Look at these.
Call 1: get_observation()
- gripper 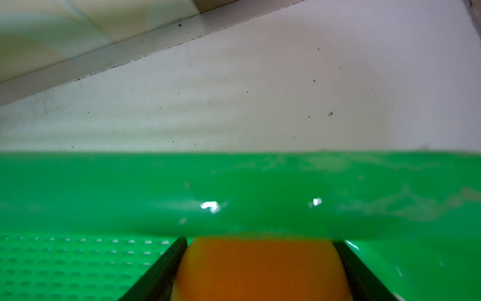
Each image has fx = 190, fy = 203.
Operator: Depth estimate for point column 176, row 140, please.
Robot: 14.8 cm.
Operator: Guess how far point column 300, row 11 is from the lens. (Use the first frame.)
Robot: 15.1 cm.
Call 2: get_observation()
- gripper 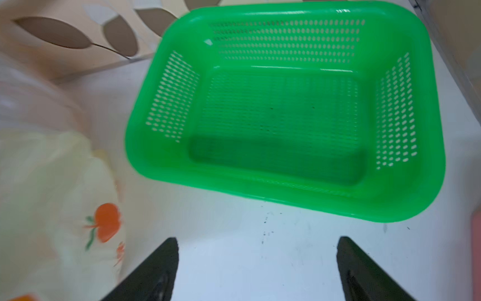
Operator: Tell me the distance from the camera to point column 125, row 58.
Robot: 47.9 cm.
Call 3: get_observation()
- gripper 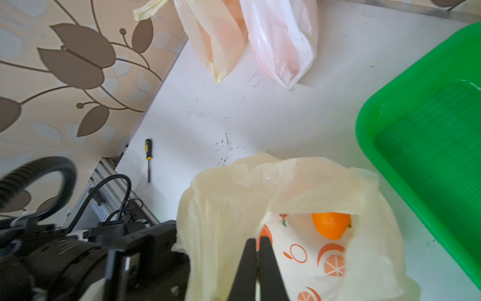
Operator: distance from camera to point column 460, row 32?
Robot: 24.8 cm.
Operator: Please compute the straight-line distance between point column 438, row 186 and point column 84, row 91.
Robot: 86.4 cm.
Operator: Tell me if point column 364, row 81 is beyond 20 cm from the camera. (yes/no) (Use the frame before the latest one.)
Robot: Yes.
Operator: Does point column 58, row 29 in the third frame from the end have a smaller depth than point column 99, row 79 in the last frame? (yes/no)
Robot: Yes.
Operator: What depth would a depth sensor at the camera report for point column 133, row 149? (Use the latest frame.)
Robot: 64.1 cm.
